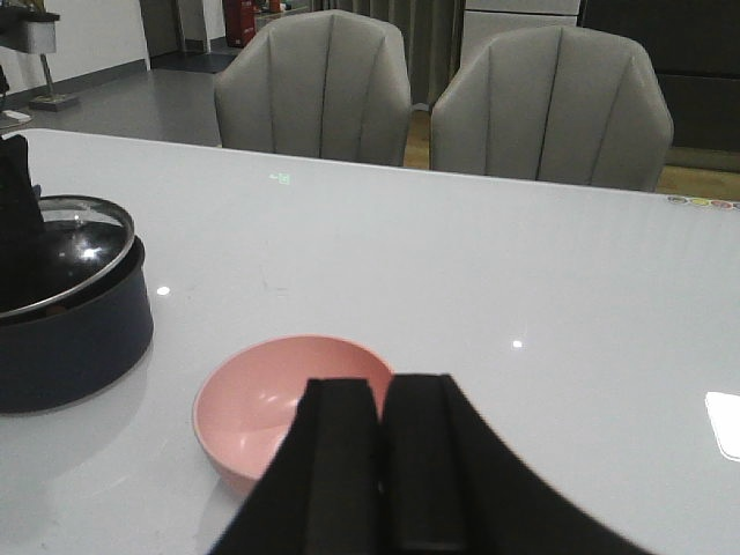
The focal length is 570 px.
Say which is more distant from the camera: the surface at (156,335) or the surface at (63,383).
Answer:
The surface at (156,335).
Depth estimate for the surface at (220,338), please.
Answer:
518 mm.
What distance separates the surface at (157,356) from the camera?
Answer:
494 mm.
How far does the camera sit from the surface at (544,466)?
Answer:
399 mm.
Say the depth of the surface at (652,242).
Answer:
700 mm.
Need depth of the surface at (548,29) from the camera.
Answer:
1251 mm.
